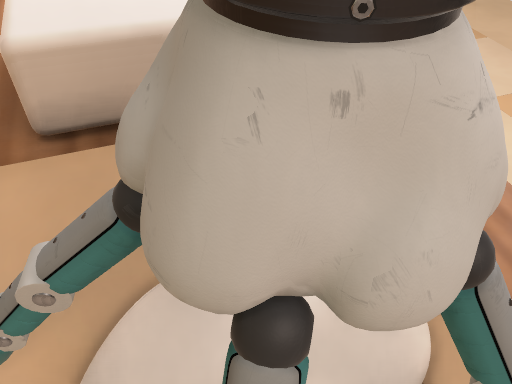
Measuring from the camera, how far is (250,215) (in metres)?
0.076

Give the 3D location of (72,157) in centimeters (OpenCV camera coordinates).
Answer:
(-14.5, -2.7, 33.3)

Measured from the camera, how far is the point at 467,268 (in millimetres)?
85

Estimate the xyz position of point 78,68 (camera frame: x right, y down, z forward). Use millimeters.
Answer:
(-142, -98, 336)

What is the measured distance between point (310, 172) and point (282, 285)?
25 millimetres

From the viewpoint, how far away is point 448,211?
0.257ft

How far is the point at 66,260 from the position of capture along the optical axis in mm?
127

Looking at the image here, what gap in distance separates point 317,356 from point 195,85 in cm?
15.7

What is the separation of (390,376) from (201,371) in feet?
0.287

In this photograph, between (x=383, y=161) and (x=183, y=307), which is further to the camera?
(x=183, y=307)

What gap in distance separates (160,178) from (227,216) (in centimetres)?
1.7

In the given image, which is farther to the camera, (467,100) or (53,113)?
(53,113)

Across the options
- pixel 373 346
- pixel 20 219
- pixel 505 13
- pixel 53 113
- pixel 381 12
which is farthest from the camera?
pixel 505 13

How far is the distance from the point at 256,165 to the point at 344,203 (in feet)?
0.061

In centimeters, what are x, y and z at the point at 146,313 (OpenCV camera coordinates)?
(-5.6, 6.2, 21.4)

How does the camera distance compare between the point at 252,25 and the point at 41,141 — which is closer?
the point at 252,25

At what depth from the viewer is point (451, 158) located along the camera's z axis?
77 millimetres

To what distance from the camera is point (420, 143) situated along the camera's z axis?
7.6 centimetres

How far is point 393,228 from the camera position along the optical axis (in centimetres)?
7.8

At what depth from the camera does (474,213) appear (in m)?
0.082

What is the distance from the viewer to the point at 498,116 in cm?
8.6

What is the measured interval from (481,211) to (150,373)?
0.158 m

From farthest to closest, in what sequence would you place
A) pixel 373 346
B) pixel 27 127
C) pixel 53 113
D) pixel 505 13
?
pixel 505 13
pixel 27 127
pixel 53 113
pixel 373 346
